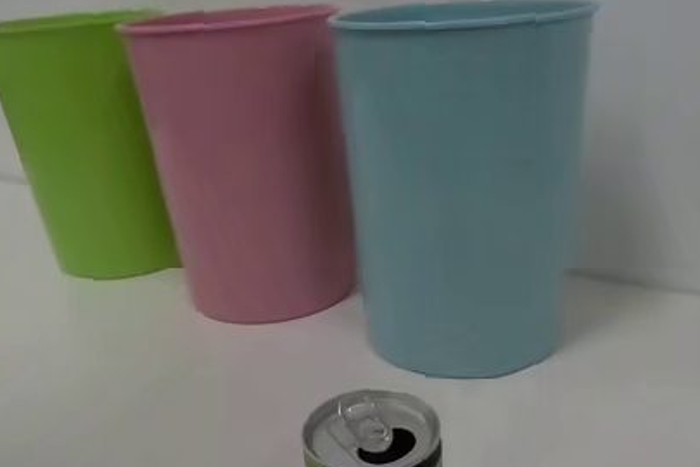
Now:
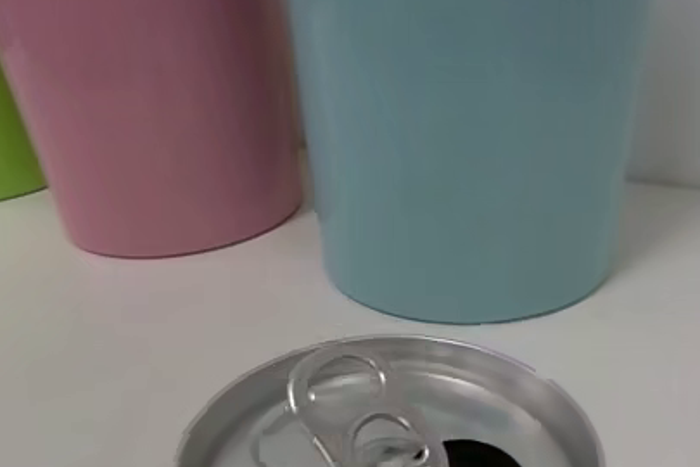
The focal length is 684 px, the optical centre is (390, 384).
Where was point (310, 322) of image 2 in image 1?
[354, 371]
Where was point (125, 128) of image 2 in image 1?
[242, 241]
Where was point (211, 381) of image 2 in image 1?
[292, 405]
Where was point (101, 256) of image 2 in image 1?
[217, 319]
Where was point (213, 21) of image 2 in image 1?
[303, 176]
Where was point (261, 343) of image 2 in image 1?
[323, 383]
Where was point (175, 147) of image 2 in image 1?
[273, 253]
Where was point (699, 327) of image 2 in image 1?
[602, 385]
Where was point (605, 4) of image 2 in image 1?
[533, 194]
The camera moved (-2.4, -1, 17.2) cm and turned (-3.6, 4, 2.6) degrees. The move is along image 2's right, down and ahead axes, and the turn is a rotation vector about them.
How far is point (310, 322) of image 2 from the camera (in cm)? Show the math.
In image 1: (354, 371)
Lens distortion: small
Corrected for the turn = (354, 371) rotated by (3.6, -4, -2.6) degrees = (304, 330)
Parallax in y = 330 − 322 = 8 px, too small to triangulate
Depth ≈ 31.2 cm
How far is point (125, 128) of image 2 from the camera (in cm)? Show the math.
In image 1: (242, 241)
Lens distortion: small
Corrected for the turn = (242, 241) rotated by (3.6, -4, -2.6) degrees = (181, 201)
Parallax in y = 201 − 128 = 73 px
Pixels from centre = 201 − 384 = -183 px
Depth = (focal length × move down − pixels from centre × move ahead) / parallax = (684 × (-1) − (-183) × 17.2) / 73 = (-684 − (-3147.6)) / 73 = 2463.6 / 73 = 33.7 cm
